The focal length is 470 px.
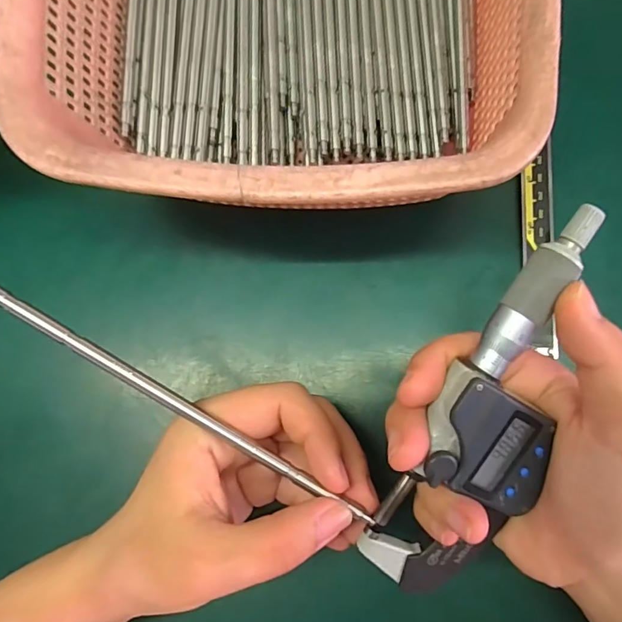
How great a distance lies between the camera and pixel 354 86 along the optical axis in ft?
0.820

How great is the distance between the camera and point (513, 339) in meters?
0.154

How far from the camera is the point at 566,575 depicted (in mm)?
157

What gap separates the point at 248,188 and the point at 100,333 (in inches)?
5.19

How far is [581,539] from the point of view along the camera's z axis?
0.144m

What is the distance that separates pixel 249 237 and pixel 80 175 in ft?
0.283

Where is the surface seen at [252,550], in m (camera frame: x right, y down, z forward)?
(-0.018, 0.082, 0.157)

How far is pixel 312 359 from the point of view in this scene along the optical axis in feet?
0.811

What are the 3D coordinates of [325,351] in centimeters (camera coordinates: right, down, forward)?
(1.1, 2.3, 24.7)

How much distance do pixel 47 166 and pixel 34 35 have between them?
6.3cm

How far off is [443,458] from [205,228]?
181 millimetres

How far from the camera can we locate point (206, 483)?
176mm

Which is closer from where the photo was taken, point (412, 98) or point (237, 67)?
point (412, 98)

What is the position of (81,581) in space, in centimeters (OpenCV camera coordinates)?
(-8.0, 9.9, 17.7)

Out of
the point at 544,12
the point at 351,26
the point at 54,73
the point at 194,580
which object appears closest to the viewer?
the point at 194,580

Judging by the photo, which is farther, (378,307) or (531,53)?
(378,307)

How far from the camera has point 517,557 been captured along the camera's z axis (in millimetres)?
168

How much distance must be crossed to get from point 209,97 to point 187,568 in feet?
0.726

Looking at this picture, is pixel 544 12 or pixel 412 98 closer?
pixel 544 12

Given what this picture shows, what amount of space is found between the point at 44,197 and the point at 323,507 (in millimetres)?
232

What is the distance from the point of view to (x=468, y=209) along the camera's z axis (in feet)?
0.804

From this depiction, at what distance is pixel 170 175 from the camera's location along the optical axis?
19.2 centimetres

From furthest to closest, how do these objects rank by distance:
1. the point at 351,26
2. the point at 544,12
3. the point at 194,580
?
1. the point at 351,26
2. the point at 544,12
3. the point at 194,580
